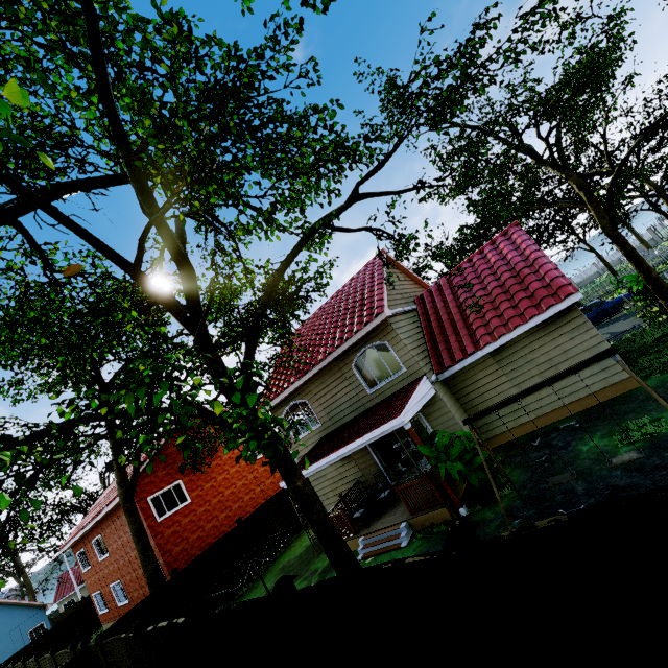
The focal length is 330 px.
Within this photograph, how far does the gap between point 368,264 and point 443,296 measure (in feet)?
13.1

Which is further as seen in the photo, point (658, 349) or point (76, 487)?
point (658, 349)

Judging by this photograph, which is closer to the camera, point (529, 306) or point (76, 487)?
point (76, 487)

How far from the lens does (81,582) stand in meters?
52.1

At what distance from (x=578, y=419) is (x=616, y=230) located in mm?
8293

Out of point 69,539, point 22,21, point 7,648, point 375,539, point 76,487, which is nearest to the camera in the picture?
point 76,487

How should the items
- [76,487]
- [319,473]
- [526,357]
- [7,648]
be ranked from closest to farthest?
[76,487] < [526,357] < [319,473] < [7,648]

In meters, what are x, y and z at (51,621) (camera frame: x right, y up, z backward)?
(-29.85, -30.40, -35.31)

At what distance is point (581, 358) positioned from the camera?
10570 millimetres

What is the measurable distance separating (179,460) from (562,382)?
20375mm

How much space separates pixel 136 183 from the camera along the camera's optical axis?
19.5 feet

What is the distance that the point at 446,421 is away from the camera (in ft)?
39.6

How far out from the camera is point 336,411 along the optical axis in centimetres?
1462

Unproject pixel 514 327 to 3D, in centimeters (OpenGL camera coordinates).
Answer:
(590, 22, -1095)

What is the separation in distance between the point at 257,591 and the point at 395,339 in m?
11.5

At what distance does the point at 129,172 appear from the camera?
5.82 m

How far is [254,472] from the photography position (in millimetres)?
23344

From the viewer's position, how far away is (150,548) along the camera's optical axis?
15.1 meters

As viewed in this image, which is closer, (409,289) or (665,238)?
(409,289)

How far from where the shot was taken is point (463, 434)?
9.70m

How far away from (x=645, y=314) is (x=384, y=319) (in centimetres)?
1378

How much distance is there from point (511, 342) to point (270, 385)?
1119cm

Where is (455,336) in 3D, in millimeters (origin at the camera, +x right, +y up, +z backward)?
(4665, -100, -12812)
